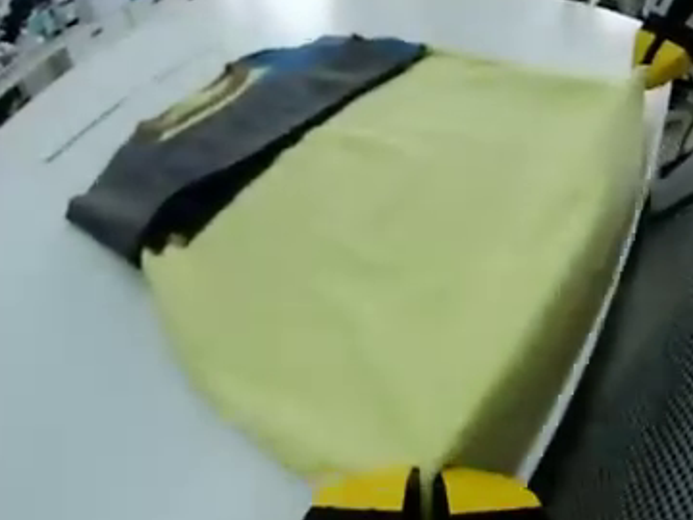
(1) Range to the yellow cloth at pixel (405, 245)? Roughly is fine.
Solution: Around 19 cm
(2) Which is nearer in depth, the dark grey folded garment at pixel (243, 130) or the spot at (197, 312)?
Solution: The spot at (197, 312)
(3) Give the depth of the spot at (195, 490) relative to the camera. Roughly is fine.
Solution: Around 15 cm
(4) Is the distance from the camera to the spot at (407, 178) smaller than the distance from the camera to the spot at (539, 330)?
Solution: Nope
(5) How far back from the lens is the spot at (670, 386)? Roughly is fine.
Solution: Around 11 cm
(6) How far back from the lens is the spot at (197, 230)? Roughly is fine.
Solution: Around 23 cm
